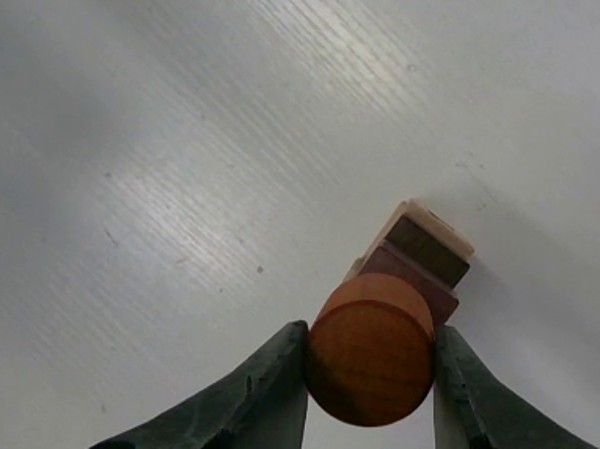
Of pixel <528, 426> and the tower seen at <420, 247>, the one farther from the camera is the tower seen at <420, 247>.
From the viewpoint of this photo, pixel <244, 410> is 4 in away.
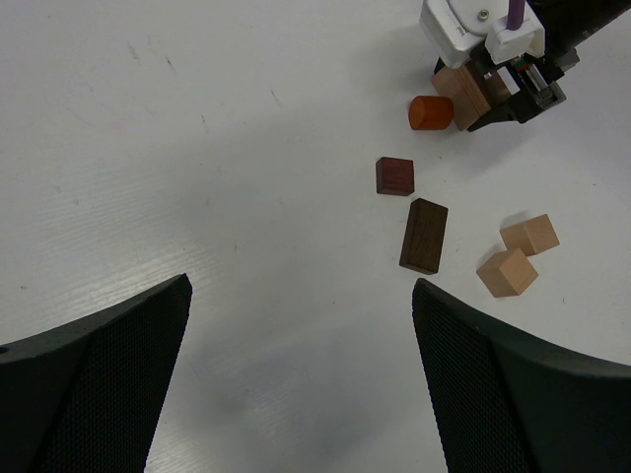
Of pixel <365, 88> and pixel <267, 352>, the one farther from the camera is pixel <365, 88>.
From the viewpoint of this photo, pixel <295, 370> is 11 in away.
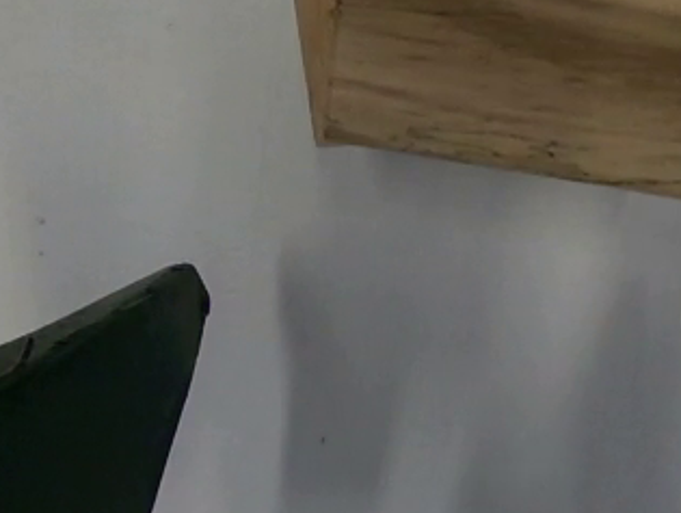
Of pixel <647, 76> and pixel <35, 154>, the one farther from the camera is pixel <35, 154>.
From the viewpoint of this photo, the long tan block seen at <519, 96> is 5 in away.
